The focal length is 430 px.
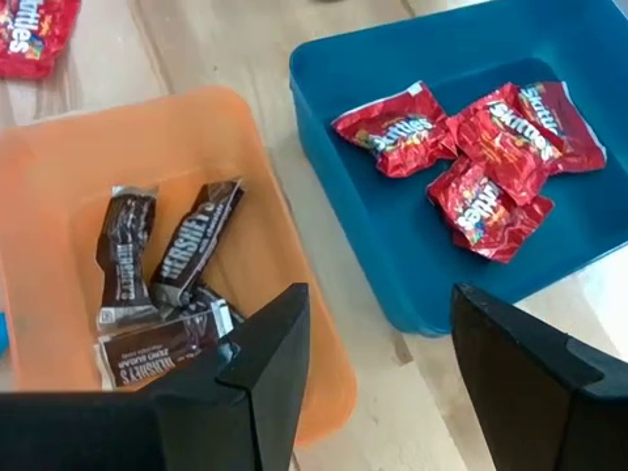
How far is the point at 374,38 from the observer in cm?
26.8

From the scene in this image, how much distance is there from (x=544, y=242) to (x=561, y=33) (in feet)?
0.591

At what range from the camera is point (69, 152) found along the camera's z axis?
24.0 centimetres

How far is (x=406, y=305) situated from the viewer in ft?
0.681

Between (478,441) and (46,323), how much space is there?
0.238 meters

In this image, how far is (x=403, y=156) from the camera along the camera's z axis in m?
0.284

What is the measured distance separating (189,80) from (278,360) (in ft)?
0.964

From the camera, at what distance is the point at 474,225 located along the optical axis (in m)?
0.273

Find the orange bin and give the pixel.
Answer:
(26,161)

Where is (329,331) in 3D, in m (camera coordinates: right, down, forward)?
(0.007, 0.044, 0.197)

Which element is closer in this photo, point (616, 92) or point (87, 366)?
point (87, 366)

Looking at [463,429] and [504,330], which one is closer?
[504,330]

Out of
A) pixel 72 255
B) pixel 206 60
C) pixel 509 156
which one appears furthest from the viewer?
pixel 206 60

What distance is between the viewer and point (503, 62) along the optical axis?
34.3cm

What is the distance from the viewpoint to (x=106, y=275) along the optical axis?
0.244 m

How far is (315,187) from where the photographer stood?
293mm

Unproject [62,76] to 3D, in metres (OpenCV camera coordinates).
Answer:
(-0.174, -0.111, 0.310)

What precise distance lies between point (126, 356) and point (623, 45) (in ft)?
1.285
